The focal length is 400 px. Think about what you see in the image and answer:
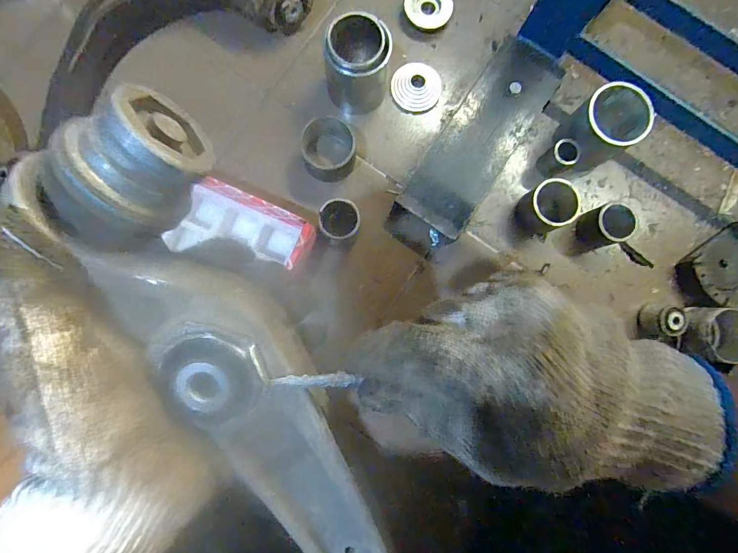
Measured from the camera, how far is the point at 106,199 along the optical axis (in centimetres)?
14.3

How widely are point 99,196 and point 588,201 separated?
0.662 m

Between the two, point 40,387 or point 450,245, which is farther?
point 450,245

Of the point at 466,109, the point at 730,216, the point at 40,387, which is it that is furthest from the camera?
the point at 730,216

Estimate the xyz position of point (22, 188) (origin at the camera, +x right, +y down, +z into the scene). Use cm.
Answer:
(-12.8, -3.3, 14.7)

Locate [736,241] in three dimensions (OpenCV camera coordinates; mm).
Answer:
(592, -57, 638)

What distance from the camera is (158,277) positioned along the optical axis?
0.521ft

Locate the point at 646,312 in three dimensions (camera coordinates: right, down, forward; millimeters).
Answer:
(420, 55, 599)

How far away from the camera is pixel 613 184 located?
2.071 ft

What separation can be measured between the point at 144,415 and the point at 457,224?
0.472 meters

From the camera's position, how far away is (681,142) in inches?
25.49

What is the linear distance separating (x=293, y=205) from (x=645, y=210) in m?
0.555

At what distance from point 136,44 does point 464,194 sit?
51.8 cm

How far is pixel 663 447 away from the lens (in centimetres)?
14.6

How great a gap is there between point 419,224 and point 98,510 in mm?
507

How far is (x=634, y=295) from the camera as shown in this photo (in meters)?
0.616

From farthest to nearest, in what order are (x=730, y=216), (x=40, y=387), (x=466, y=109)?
1. (x=730, y=216)
2. (x=466, y=109)
3. (x=40, y=387)

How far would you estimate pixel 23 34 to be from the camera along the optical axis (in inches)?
24.46

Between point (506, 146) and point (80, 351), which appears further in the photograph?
point (506, 146)

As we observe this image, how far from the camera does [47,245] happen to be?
0.144 metres

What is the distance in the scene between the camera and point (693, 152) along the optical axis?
2.135 feet
